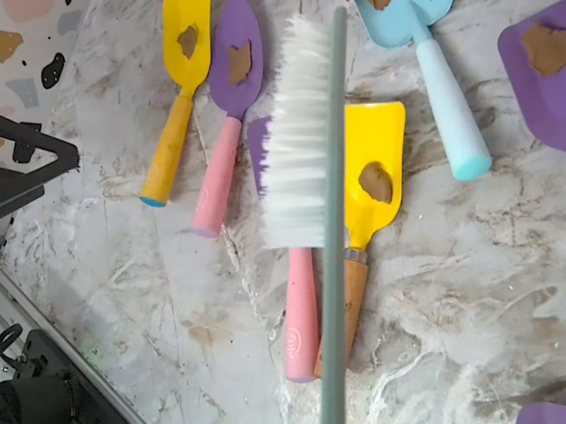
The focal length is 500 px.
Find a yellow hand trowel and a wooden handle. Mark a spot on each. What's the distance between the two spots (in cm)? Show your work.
Yellow hand trowel: pixel (186, 5), depth: about 49.4 cm
Wooden handle: pixel (171, 141), depth: about 47.8 cm
Difference across the image: about 12.8 cm
Depth difference = 49.4 - 47.8 = 1.6 cm
Total distance = sqrt(difference across the image^2 + depth difference^2) = sqrt(12.8^2 + 1.6^2) = 12.9 cm
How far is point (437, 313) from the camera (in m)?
0.339
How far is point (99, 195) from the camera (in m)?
0.555
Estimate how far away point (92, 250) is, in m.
0.547
